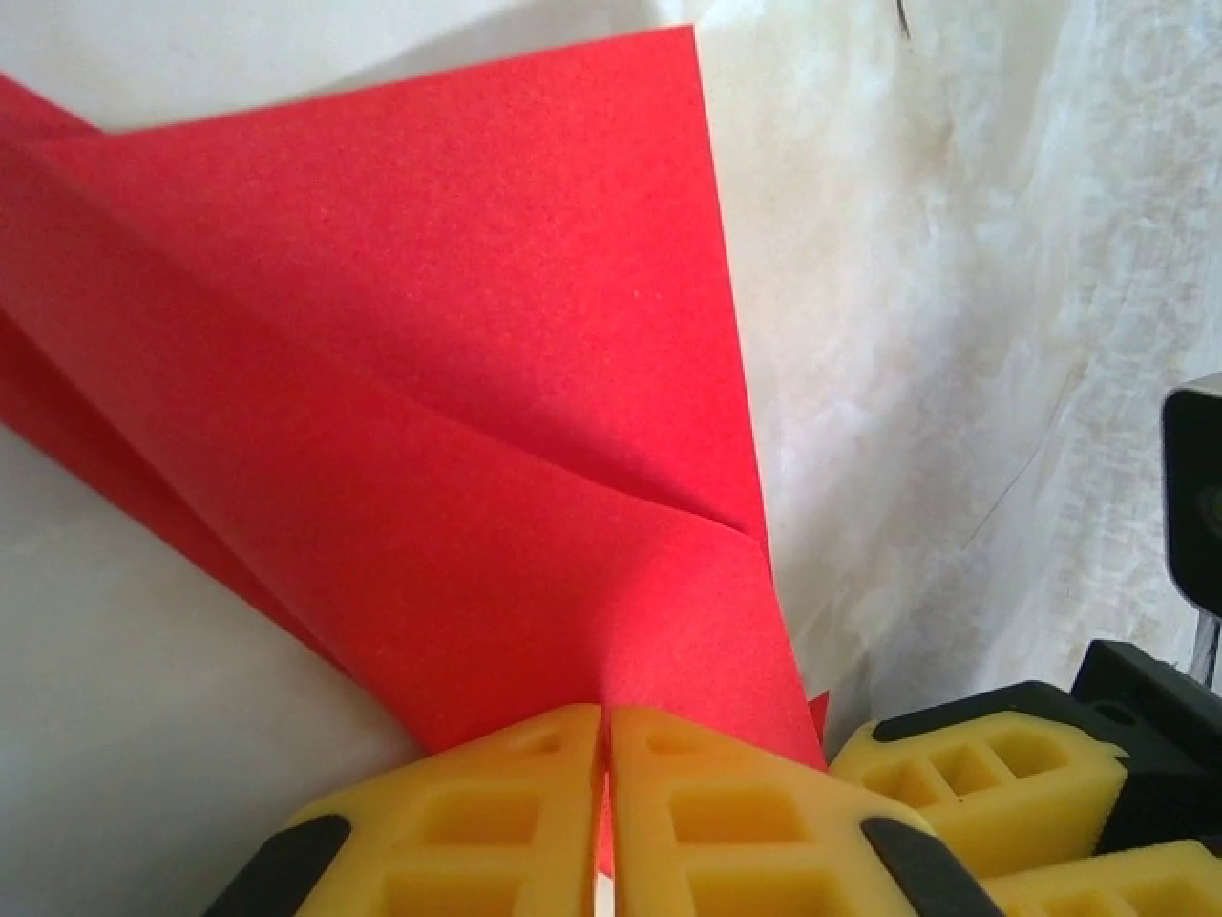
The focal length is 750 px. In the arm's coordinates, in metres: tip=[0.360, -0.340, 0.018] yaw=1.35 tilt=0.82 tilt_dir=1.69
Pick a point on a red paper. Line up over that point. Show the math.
Red paper: pixel (392, 344)
Going straight down, the gripper lands at: (591, 731)
Error right in the image ~ -0.025 m
Error up in the image ~ 0.050 m
Image right, in the arm's axes = (cos(yaw), sin(yaw)) = (cos(1.35), sin(1.35)) = (0.219, 0.976)
Image up, in the arm's axes = (-sin(yaw), cos(yaw)) = (-0.976, 0.219)
Move = error right * image right + error up * image up = -0.025 * (0.219, 0.976) + 0.050 * (-0.976, 0.219) = (-0.054, -0.013) m
Target = tip + move = (0.360, -0.340) + (-0.054, -0.013) = (0.306, -0.353) m
Distance to move = sqrt((-0.054)**2 + (-0.013)**2) = 0.056 m
Lined up already (within 0.02 m)? 0.056 >= 0.02, so no
